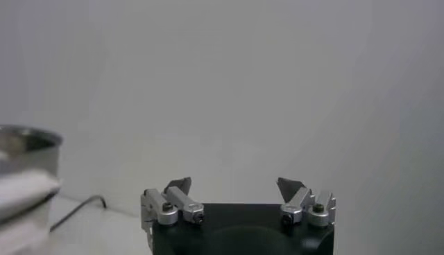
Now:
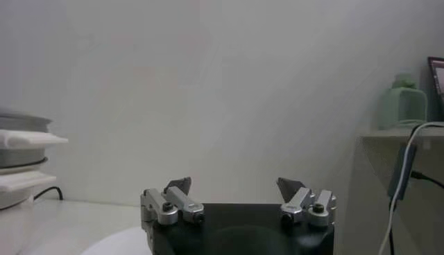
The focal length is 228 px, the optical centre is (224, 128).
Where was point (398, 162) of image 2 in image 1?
out of view
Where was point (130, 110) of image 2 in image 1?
[172, 114]
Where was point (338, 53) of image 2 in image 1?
out of view
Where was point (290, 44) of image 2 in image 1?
[409, 13]
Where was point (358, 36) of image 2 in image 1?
out of view
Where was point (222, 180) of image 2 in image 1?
hidden
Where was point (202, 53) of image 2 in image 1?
[263, 36]
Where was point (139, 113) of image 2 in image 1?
[182, 117]
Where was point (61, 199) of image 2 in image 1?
[105, 208]
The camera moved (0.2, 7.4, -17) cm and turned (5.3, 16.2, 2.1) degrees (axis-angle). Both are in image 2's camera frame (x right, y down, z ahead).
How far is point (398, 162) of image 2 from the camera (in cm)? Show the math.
Match in image 1: out of view, so can't triangulate
Depth ~ 49.0 cm
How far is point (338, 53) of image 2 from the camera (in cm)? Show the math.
Match in image 1: out of view, so can't triangulate
Depth ~ 68.1 cm
